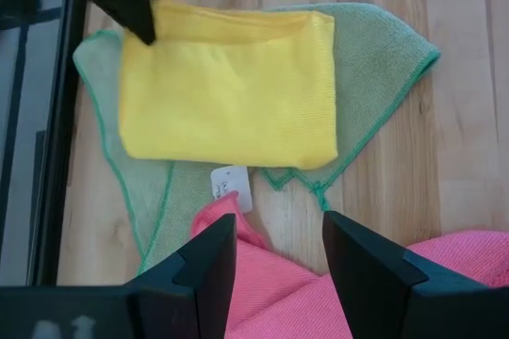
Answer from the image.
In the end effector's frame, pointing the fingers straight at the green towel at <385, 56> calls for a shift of 0.109 m to the right and 0.061 m up.
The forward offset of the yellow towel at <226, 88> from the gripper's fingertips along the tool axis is 0.197 m.
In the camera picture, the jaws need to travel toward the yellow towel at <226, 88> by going up.
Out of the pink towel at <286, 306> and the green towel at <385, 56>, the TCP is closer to the pink towel.
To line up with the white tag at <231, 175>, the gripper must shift left.
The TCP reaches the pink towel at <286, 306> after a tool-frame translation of 0.022 m to the right, 0.149 m down and 0.118 m forward.
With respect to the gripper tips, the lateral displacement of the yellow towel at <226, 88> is 0.032 m to the left.
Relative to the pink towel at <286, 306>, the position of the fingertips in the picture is higher.
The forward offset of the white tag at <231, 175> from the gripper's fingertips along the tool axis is 0.177 m.
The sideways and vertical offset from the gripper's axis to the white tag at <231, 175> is 0.028 m to the left and 0.047 m down.
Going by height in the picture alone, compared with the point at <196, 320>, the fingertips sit higher.
